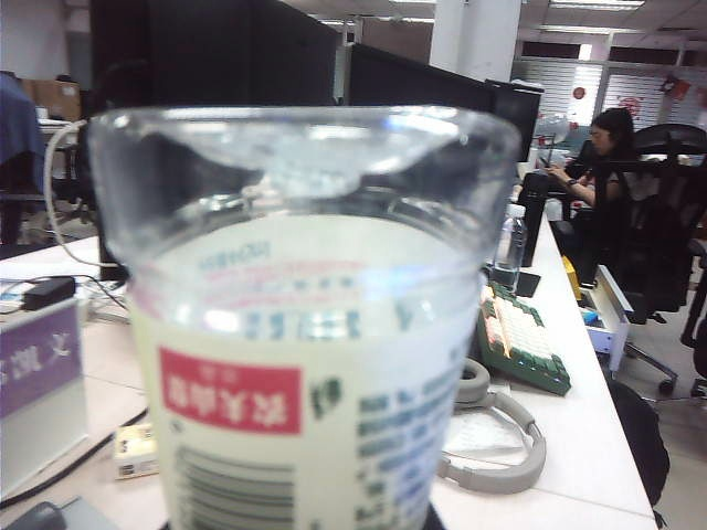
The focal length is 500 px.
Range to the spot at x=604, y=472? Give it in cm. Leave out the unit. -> 57.2
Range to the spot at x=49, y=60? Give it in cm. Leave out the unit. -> 571.3
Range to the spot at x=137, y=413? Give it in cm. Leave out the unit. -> 60.8
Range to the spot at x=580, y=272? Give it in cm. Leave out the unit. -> 221.0
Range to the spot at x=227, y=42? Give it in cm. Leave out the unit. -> 88.5
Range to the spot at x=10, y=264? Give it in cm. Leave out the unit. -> 103.9
